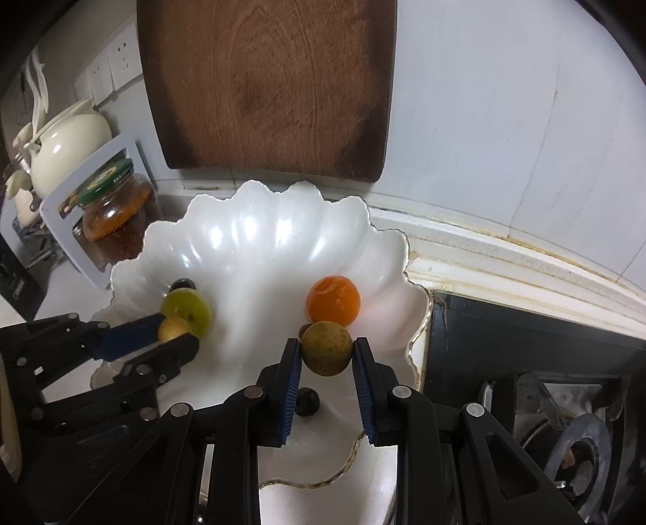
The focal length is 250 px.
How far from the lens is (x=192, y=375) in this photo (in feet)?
0.600

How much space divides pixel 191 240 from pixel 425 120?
0.264 metres

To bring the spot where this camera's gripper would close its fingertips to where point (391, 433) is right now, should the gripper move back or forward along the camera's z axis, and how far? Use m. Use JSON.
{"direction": "back", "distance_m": 0.064}

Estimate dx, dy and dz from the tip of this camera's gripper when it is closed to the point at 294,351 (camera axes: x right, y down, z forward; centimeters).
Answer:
(-1.5, -0.4, -2.1)

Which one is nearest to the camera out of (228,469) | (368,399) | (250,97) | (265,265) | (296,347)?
(228,469)

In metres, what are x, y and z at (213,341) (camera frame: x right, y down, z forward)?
(-0.103, 0.059, 0.206)

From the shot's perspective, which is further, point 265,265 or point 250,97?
point 265,265

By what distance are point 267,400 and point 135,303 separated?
0.208 metres

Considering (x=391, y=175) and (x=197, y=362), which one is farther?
(x=391, y=175)

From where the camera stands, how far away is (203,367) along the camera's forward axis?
7.47 inches

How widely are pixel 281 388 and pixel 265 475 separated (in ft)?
0.248

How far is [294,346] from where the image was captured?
11.2 centimetres

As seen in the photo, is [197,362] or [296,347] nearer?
[296,347]

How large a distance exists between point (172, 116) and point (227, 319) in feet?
0.763

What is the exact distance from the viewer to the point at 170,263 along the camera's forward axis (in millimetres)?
232

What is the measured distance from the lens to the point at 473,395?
169 millimetres

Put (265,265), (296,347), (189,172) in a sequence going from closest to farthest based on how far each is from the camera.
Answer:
(296,347) < (265,265) < (189,172)

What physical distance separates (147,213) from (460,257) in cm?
35.4

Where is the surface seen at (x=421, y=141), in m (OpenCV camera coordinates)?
(0.085, -0.123, 0.188)

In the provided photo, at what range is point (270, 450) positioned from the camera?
132 mm

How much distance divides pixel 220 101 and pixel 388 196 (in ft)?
0.642

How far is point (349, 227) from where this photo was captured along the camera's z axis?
9.31 inches

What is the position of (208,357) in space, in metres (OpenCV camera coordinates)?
(-0.105, 0.071, 0.196)

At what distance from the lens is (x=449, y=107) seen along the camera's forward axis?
0.154 m

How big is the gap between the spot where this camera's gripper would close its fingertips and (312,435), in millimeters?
69

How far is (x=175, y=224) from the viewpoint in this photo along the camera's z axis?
23.3 centimetres

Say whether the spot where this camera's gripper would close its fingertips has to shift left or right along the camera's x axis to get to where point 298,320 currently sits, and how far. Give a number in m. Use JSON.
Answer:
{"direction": "left", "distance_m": 0.027}
